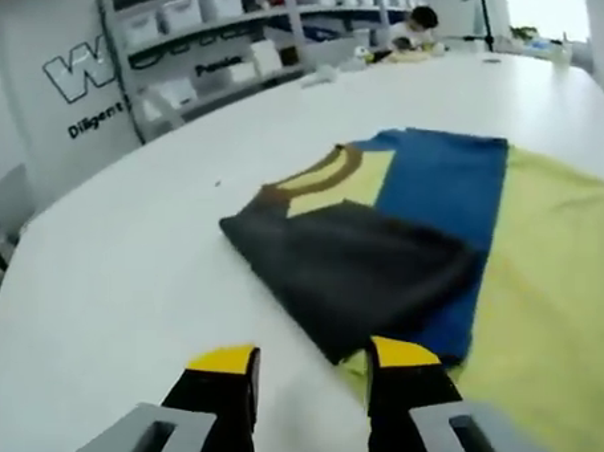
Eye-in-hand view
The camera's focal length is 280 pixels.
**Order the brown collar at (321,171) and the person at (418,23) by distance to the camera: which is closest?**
It's the brown collar.

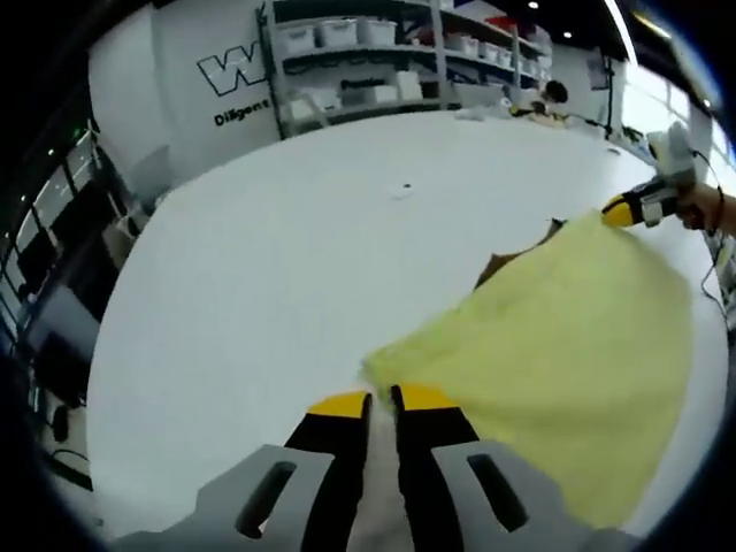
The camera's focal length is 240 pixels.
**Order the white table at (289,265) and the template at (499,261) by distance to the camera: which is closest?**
It's the template.

